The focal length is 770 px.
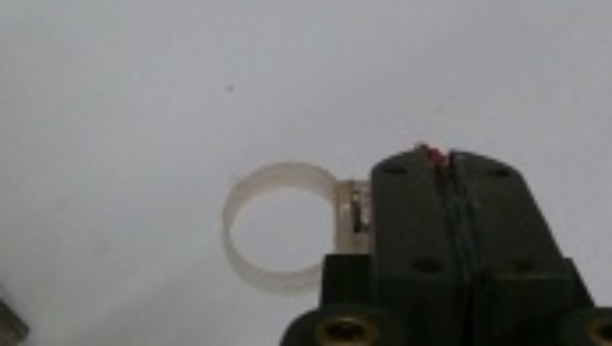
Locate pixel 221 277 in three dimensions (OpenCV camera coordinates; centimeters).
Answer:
(-2.6, 3.3, 24.4)

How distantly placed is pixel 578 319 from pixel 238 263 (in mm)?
175

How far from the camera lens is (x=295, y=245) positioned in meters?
0.250

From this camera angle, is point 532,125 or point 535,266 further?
point 532,125

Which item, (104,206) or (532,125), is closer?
(104,206)

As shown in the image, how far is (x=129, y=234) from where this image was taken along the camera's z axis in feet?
0.821

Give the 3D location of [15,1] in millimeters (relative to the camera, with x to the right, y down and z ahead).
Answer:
(-103, -61, 292)

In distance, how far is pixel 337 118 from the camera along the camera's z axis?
27.5 cm

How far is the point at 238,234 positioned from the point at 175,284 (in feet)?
0.084

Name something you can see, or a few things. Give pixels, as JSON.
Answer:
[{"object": "clear ring", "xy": [281, 220]}]

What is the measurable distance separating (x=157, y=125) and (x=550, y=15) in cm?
15.9

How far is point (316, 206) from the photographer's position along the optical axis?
0.258 metres

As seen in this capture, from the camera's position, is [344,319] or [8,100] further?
[8,100]

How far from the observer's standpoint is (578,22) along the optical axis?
30.3 centimetres

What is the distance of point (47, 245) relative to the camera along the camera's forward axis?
247mm

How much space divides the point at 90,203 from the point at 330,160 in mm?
80

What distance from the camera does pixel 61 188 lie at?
257 millimetres

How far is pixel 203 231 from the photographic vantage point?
0.827 ft
